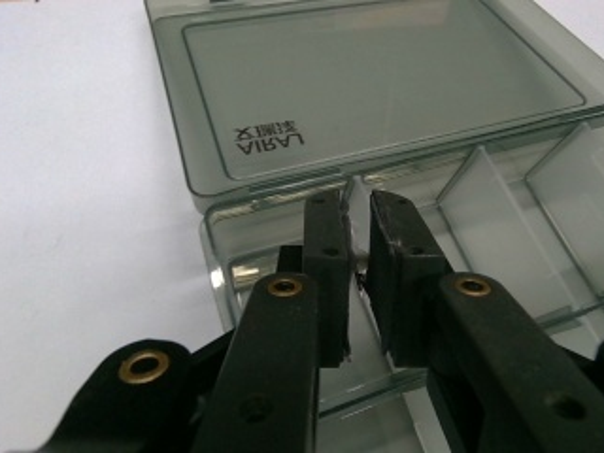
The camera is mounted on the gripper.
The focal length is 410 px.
Relative to the camera, pixel (272, 316) sits at a depth of 6.8 centimetres.
The z-distance from the camera to pixel (591, 423) is 4.5 centimetres.
For pixel (569, 129) versus pixel (576, 314), closer to the camera is pixel (576, 314).
Measured point to point, pixel (591, 423) and pixel (503, 208) are 10.0 centimetres apart.
Pixel (503, 208) appears at a camera distance of 13.5 centimetres.
